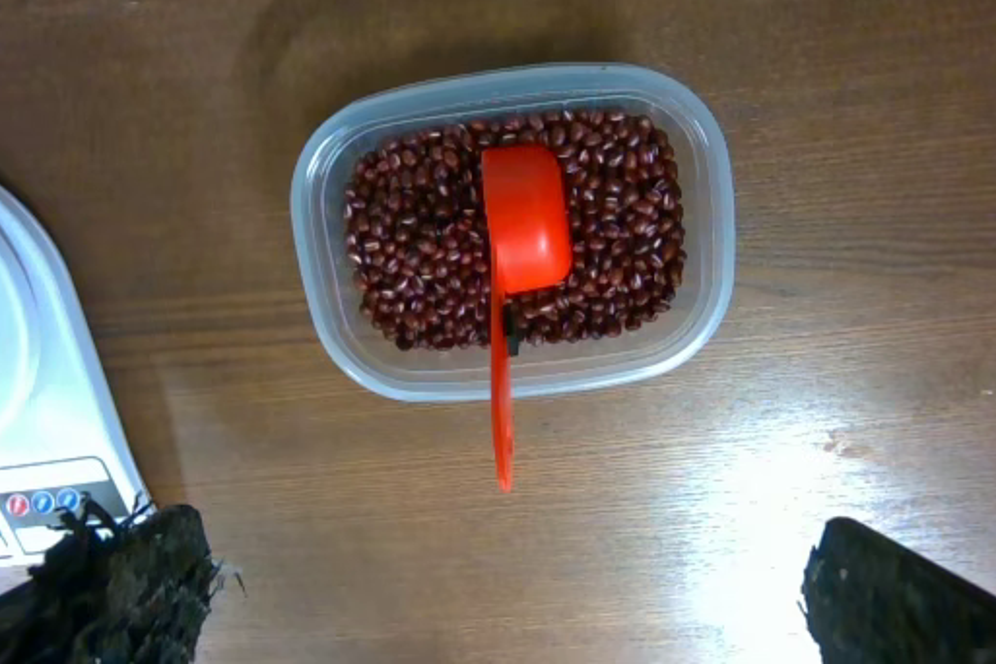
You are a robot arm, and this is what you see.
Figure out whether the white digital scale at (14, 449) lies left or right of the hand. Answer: Left
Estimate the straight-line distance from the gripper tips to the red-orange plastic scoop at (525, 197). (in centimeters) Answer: Approx. 15.8 cm
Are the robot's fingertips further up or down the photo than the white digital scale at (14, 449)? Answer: Down
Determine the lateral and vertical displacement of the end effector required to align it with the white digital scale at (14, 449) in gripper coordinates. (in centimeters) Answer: 25.5 cm to the left; 12.2 cm down
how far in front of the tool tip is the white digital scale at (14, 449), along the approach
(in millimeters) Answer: Approx. 185 mm
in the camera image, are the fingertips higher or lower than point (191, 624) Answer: Higher
